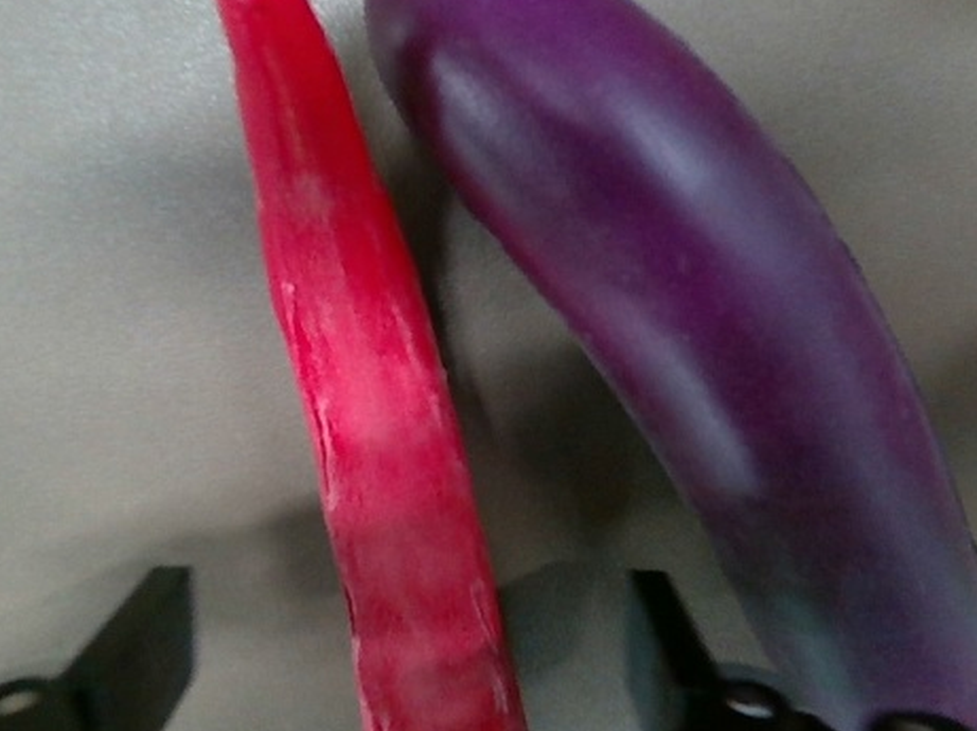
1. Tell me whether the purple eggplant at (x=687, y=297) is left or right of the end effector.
right
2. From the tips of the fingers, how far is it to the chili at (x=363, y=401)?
2.5 inches
